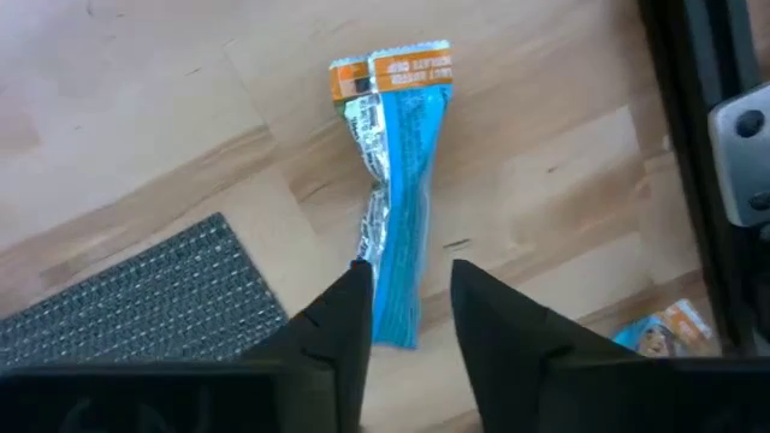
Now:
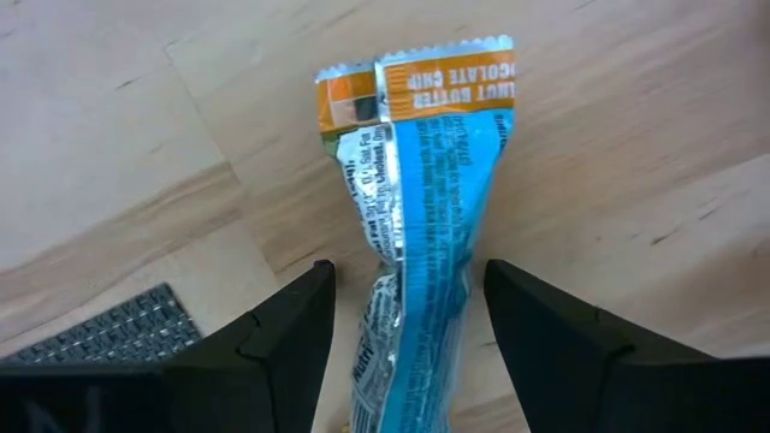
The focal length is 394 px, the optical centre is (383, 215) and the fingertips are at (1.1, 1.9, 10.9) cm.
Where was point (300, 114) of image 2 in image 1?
[316, 91]
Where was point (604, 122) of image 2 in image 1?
[511, 93]
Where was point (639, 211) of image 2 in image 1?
[537, 151]
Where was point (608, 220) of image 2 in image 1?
[517, 158]
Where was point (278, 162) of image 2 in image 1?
[300, 124]
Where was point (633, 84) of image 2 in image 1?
[530, 68]
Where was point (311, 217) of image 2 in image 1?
[323, 161]
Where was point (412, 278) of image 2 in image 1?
[394, 185]
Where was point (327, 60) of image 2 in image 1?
[334, 55]
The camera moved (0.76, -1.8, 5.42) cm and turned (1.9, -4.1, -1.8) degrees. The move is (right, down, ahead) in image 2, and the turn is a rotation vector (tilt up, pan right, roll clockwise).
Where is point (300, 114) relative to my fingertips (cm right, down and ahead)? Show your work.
Match in image 1: (316, 91)
Lens distortion: small
Corrected for the turn = (316, 91) rotated by (-1.9, 4.1, 1.8) degrees = (349, 105)
Shift in x = 349 - 300 = 49 px
Pixels from centre = 349 - 383 = -34 px
Depth = (focal length × move right - pixels from centre × move ahead) / shift = (394 × 0.76 - (-34) × 5.42) / 49 = (299.44 - (-184.28)) / 49 = 483.72 / 49 = 9.9 cm
Right of the camera = (x - centre x) × depth / focal length = (300 - 383) × 9.9 / 394 = -2.1 cm
Down from the camera = (y - centre y) × depth / focal length = (114 - 215) × 9.9 / 394 = -2.5 cm
Offset = (right, down, depth) - fingertips = (-2.1, -2.5, 9.9) - (1.1, 1.9, 10.9) = (-3.2, -4.4, -1.0) cm
Between the fingers? no
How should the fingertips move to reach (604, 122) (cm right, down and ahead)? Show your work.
Match in image 1: (511, 93)
Lens distortion: small
Corrected for the turn = (511, 93) rotated by (-1.9, 4.1, 1.8) degrees = (545, 109)
Shift in x = 545 - 604 = -59 px
Pixels from centre = 545 - 383 = 162 px
Depth = (focal length × move right - pixels from centre × move ahead) / shift = (394 × 0.76 - 162 × 5.42) / (-59) = (299.44 - 878.04) / (-59) = -578.6 / (-59) = 9.8 cm
Right of the camera = (x - centre x) × depth / focal length = (604 - 383) × 9.8 / 394 = 5.5 cm
Down from the camera = (y - centre y) × depth / focal length = (122 - 215) × 9.8 / 394 = -2.3 cm
Offset = (right, down, depth) - fingertips = (5.5, -2.3, 9.8) - (1.1, 1.9, 10.9) = (4.4, -4.2, -1.1) cm
Between the fingers? no
